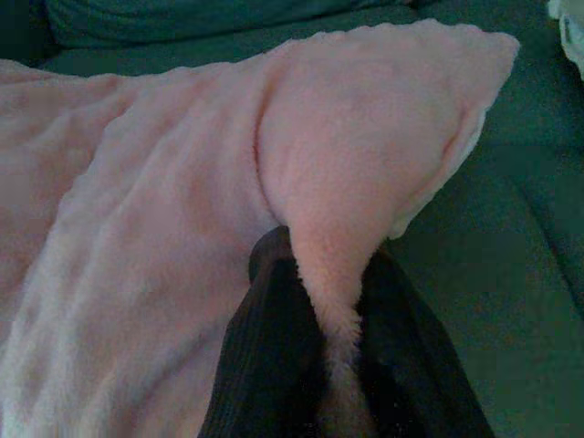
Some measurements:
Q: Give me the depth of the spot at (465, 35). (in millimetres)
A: The distance between the lens and the spot at (465, 35) is 140mm.
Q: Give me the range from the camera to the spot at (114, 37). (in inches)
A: The depth of the spot at (114, 37) is 18.8in.
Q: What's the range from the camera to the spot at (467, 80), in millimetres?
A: Along the camera's viewing axis, the spot at (467, 80) is 122mm out.
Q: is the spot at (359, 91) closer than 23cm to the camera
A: yes
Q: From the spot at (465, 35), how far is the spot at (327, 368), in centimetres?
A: The 3D distance between the spot at (465, 35) and the spot at (327, 368) comes to 13.7cm.
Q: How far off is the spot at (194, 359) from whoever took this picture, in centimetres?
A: The spot at (194, 359) is at a depth of 8.2cm.
